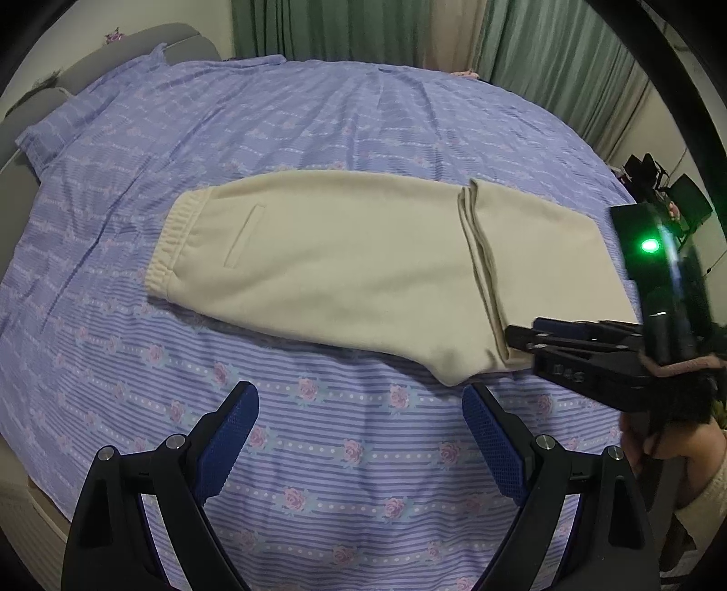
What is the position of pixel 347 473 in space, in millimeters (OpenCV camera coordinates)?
(-11, 142, 209)

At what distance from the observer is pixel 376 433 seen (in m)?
0.23

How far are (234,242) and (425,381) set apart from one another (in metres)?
0.24

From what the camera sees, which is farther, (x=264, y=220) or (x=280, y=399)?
(x=264, y=220)

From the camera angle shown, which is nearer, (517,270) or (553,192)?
(517,270)

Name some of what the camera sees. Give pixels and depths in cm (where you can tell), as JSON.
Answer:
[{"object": "pants", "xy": [341, 268], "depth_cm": 26.9}, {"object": "grey headboard", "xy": [136, 46]}]

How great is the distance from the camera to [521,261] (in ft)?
0.93

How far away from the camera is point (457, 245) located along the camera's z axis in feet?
1.02

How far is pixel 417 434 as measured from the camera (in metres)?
0.22

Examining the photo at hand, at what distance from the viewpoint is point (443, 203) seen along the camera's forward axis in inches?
13.22

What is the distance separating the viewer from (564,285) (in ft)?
0.94

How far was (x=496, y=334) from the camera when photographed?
248 millimetres

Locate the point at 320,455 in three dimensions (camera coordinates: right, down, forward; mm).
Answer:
(-35, 128, 216)

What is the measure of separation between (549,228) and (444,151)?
0.23 meters

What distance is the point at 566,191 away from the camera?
1.433 feet

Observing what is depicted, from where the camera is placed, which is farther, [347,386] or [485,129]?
[485,129]

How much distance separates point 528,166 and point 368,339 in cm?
51.4

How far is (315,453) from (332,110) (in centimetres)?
60.4
